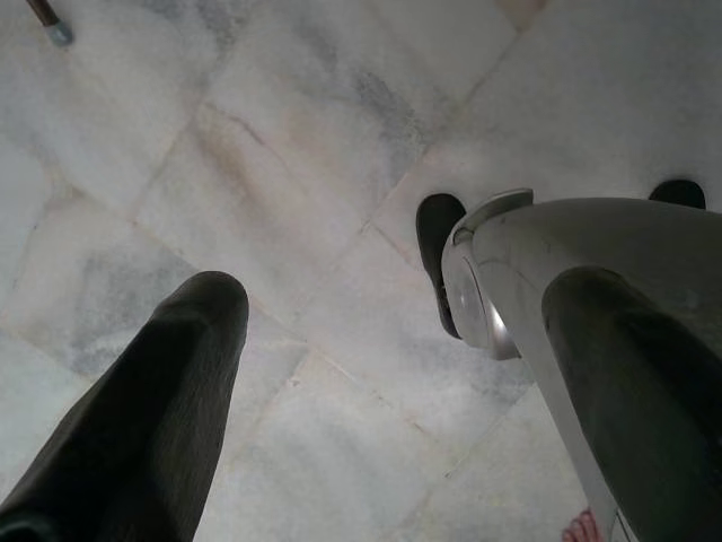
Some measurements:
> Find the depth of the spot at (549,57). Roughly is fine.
21 in
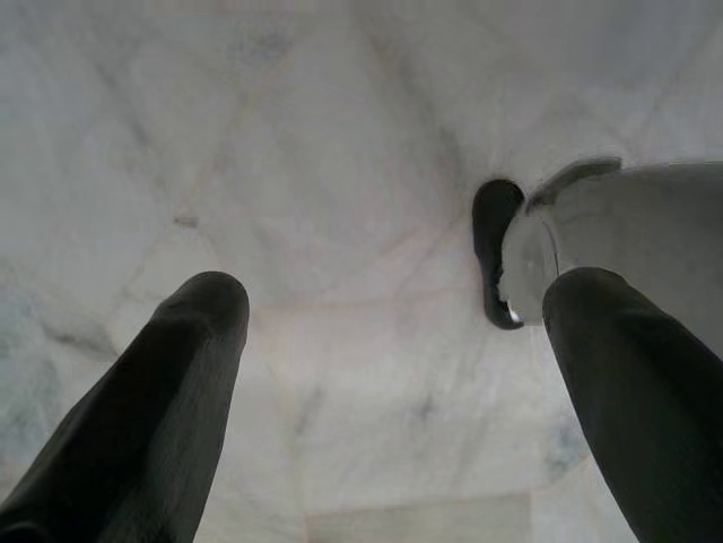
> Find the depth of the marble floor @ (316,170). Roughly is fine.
23 in
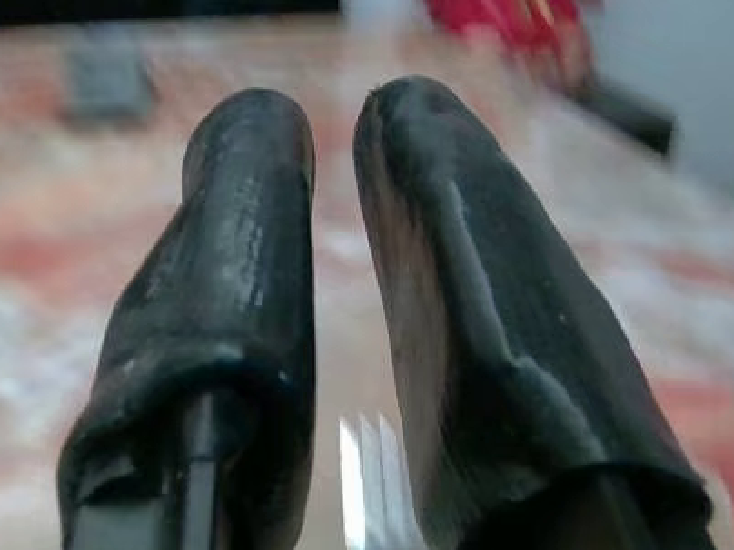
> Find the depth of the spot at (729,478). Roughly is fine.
10 in
